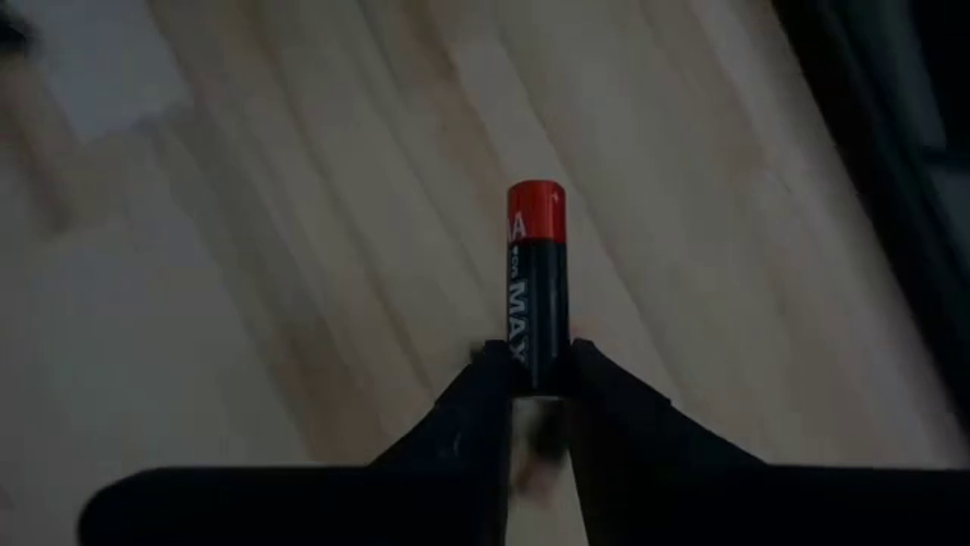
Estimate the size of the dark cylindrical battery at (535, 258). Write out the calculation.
Physical size ~ 4.6 cm
Opposite edges: (533, 180), (540, 393)
Size in the image = sqrt((540 - 533)**2 + (393 - 180)**2) = 213 px
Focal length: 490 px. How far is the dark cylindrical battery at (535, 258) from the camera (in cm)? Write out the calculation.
Distance = focal length * physical size / size in the image = 490 * 4.6 / 213 = 10.6 cm
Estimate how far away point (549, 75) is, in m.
0.214
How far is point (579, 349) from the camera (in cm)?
9.8
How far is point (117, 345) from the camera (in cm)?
18.0
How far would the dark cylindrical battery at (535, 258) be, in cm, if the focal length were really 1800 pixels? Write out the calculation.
Distance = focal length * physical size / size in the image = 1800 * 4.6 / 213 = 38.9 cm
